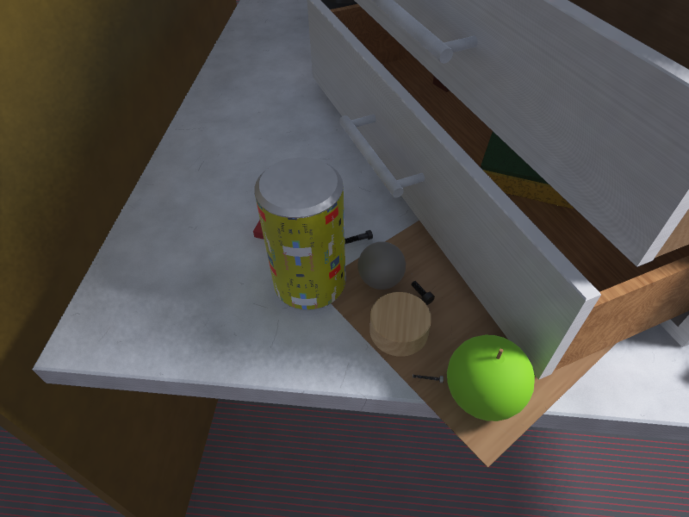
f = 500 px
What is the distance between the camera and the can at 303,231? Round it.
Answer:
36 centimetres
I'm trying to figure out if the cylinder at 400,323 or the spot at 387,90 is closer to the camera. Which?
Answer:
The cylinder at 400,323
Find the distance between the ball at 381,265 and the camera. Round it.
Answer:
42 centimetres
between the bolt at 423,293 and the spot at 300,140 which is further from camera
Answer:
The spot at 300,140
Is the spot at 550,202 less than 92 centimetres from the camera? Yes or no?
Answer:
Yes
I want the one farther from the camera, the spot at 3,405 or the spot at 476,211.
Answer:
The spot at 3,405
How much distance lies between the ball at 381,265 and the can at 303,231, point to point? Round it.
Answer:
9 centimetres
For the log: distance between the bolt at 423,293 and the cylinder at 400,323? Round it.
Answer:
5 centimetres
